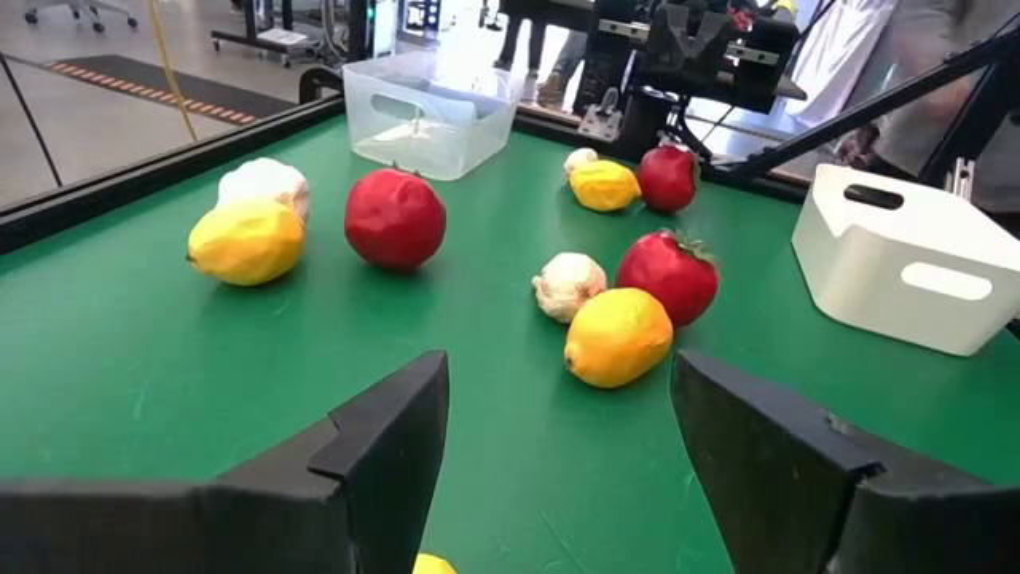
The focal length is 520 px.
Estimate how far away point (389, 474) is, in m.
0.072
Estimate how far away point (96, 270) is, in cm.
31.2
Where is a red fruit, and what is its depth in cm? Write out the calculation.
Location: (394, 217)
Opposite edges: (345, 207), (443, 231)
Apparent size = sqrt((443 - 345)**2 + (231 - 207)**2) = 101 px
Physical size ~ 6.5 cm
Depth = focal length * physical size / apparent size = 520 * 6.5 / 101 = 33.5 cm
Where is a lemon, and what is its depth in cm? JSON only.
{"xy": [622, 327], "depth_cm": 28.8}
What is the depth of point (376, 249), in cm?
33.7
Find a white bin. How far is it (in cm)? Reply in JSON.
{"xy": [912, 265], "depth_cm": 38.2}
